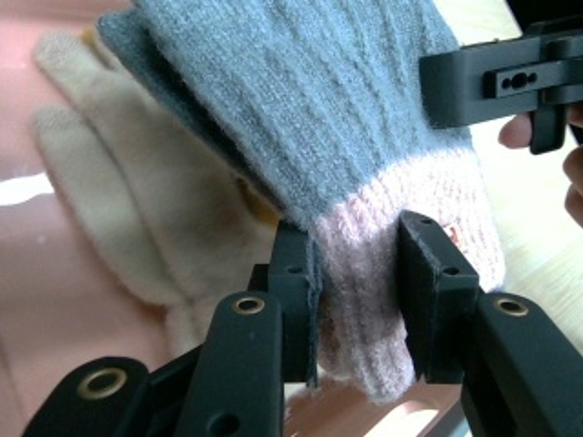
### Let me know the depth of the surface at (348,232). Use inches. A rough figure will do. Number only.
4

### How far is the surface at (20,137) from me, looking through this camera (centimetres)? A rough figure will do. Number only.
18

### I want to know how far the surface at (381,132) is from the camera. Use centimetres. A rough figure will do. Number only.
10

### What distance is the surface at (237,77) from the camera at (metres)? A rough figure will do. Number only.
0.08

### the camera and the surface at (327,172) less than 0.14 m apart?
Yep.

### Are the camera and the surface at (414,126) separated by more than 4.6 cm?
Yep.

